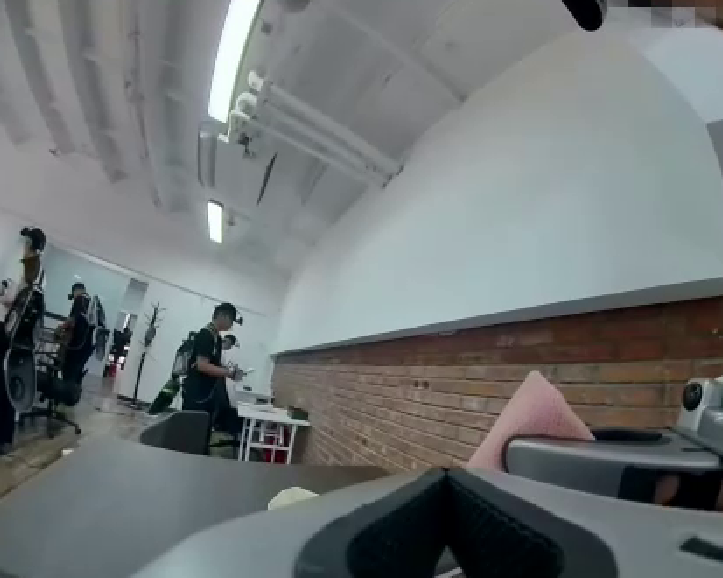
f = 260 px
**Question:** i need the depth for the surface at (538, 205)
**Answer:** 73.9 cm

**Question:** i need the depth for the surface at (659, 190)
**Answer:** 38.7 cm

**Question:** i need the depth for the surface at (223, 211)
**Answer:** 369.3 cm

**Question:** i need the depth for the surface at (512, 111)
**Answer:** 111.2 cm

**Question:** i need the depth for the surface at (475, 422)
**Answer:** 78.6 cm

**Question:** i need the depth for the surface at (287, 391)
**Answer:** 350.2 cm

